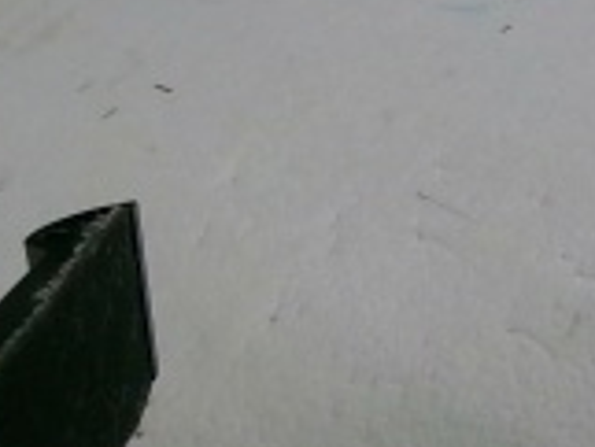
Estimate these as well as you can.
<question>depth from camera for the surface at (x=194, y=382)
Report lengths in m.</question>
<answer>About 0.151 m.</answer>
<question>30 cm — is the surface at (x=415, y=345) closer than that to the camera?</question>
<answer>Yes.</answer>
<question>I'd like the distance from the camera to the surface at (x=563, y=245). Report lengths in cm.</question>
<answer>About 16.0 cm.</answer>
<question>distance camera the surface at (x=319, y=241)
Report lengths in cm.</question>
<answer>About 16.9 cm.</answer>
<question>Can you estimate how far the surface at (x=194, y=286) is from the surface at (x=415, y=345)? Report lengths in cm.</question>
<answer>About 4.8 cm.</answer>
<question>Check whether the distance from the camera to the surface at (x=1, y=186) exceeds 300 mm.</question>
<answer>No.</answer>
